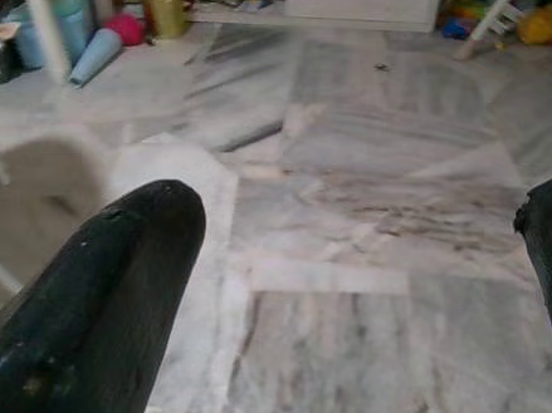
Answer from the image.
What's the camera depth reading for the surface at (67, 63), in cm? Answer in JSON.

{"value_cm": 157.0}

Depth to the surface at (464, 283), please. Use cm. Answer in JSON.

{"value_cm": 102.4}

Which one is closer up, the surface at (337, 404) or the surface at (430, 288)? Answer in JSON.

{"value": "surface at (337, 404)"}

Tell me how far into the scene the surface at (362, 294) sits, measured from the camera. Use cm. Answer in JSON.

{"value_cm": 100.8}

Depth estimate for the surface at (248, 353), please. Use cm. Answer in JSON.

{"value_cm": 92.4}

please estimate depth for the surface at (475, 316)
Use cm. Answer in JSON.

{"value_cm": 96.6}

